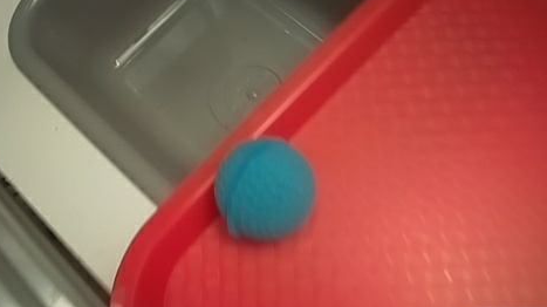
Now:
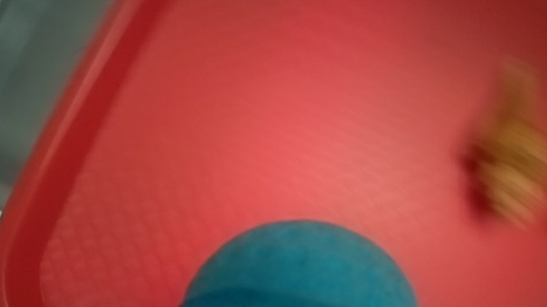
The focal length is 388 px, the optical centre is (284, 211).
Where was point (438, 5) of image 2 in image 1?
out of view
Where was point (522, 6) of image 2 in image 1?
out of view
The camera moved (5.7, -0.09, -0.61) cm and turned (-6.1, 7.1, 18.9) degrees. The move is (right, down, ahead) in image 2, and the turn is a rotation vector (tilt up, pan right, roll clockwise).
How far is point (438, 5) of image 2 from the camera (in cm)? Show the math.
Match in image 1: out of view, so can't triangulate
Depth by eye ≈ 22.2 cm
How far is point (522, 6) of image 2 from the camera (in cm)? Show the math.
Match in image 1: out of view, so can't triangulate
Depth by eye ≈ 22.4 cm
